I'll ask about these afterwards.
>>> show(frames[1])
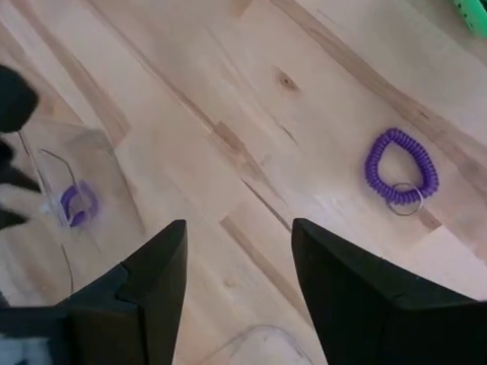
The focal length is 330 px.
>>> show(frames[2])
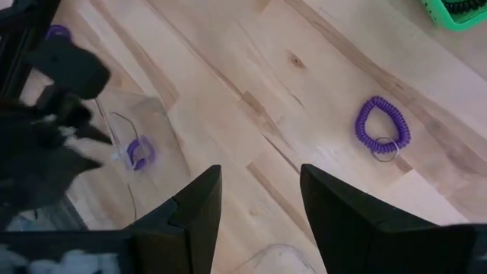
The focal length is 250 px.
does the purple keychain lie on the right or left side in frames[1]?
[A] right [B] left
A
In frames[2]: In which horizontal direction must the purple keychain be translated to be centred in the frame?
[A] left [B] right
A
